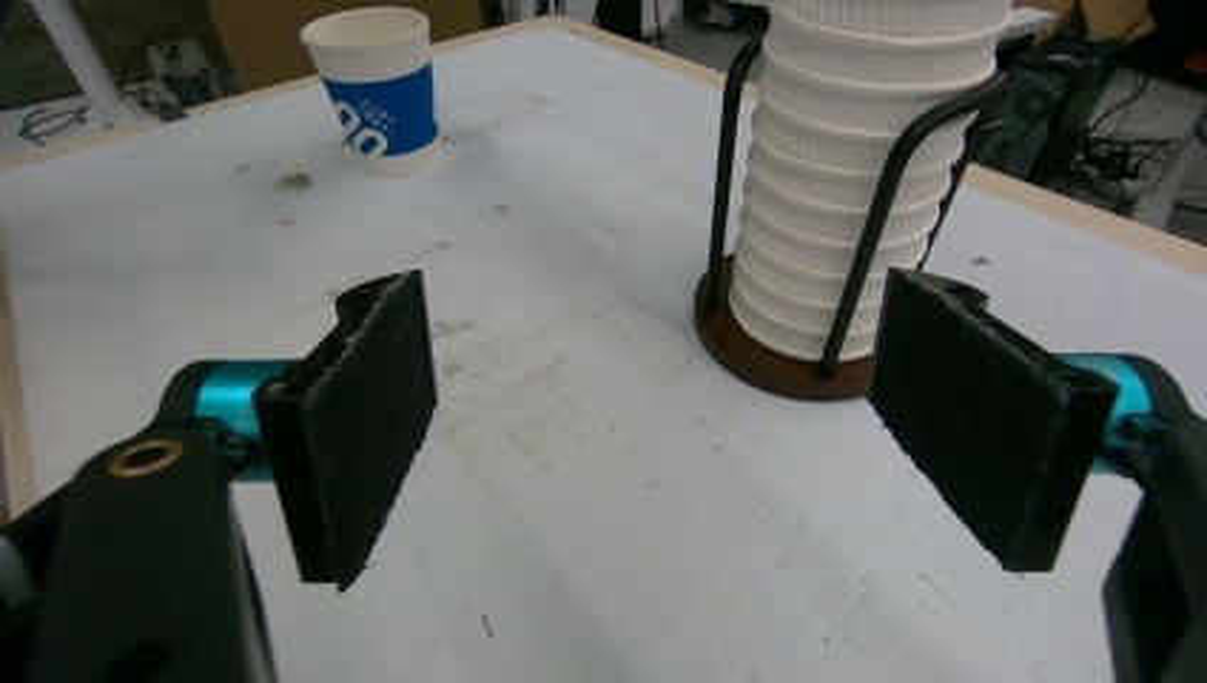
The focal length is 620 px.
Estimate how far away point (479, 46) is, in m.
0.636
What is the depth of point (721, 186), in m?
0.259
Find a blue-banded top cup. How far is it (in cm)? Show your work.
Position in the image: (362, 55)
Opposite edges: (330, 96), (432, 88)
Size in the image = √((432 − 330)² + (96 − 88)²) = 102 px
True size ≈ 6.4 cm
Depth = focal length × true size / size in the image = 620 × 6.4 / 102 = 38.9 cm
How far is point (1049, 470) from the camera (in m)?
0.071
